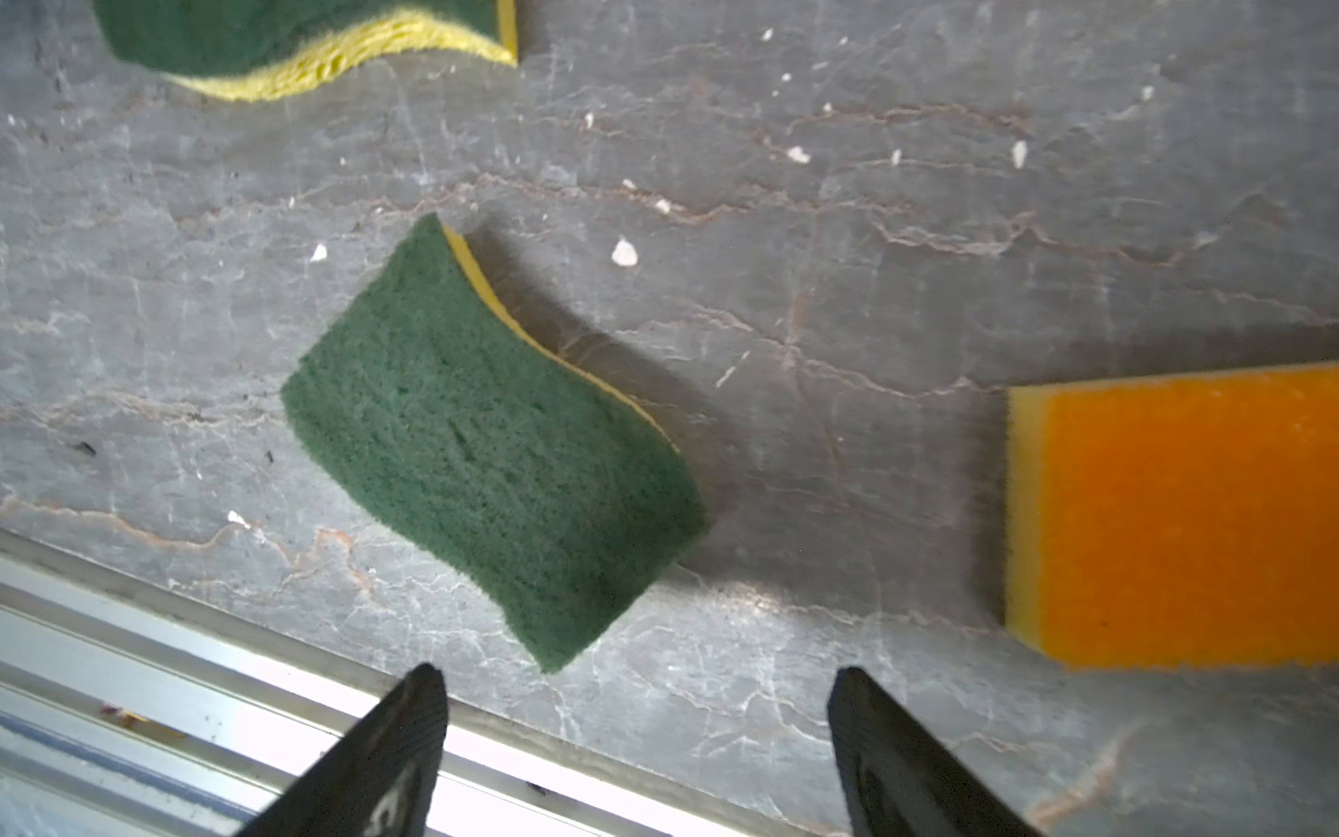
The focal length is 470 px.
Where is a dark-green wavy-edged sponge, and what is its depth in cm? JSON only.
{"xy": [485, 446], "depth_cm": 13.0}
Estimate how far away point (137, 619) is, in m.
0.171
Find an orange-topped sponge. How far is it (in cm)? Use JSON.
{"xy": [1174, 480], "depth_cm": 11.7}
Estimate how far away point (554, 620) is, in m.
0.133
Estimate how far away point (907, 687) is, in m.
0.149
